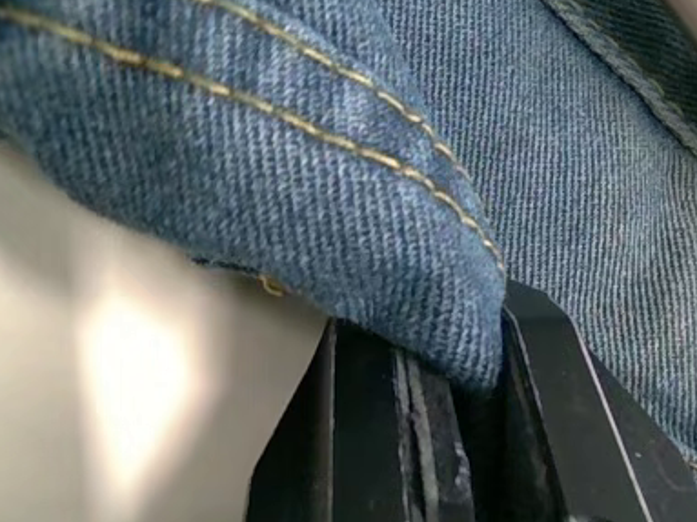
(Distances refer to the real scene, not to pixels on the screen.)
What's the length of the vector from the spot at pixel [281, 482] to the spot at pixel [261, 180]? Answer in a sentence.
Going straight from the spot at pixel [281, 482] to the spot at pixel [261, 180] covers 27 millimeters.
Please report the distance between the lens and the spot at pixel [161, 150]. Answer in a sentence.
Looking through the camera, the spot at pixel [161, 150] is about 67 millimeters away.
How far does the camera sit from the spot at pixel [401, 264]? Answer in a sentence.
From the viewpoint of this photo, the spot at pixel [401, 264] is 66 millimeters away.
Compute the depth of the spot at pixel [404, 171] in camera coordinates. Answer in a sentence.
Seen from the camera, the spot at pixel [404, 171] lies at a depth of 67 millimeters.
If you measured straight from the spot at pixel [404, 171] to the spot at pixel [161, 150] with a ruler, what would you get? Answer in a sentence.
The segment joining the spot at pixel [404, 171] and the spot at pixel [161, 150] has a length of 23 millimeters.
